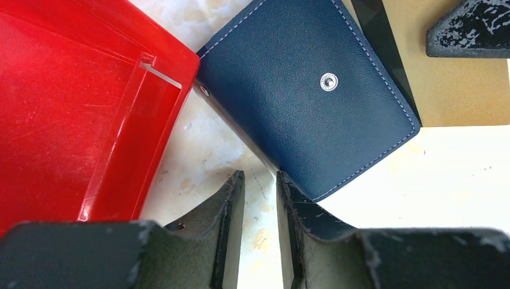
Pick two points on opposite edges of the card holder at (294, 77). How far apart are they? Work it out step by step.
Real size ≈ 7.6 cm
Edges: (244, 132), (368, 44)
Size in the image = √((368 − 244)² + (132 − 44)²) = 152 px
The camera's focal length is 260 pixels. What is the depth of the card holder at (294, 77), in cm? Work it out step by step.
Distance from the camera = focal length × real size / size in the image = 260 × 7.6 / 152 = 13.0 cm
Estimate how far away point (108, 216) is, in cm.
10.2
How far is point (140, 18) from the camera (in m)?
0.08
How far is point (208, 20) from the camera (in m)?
0.14
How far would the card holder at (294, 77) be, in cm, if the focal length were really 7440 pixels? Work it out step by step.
Distance from the camera = focal length × real size / size in the image = 7440 × 7.6 / 152 = 372.0 cm
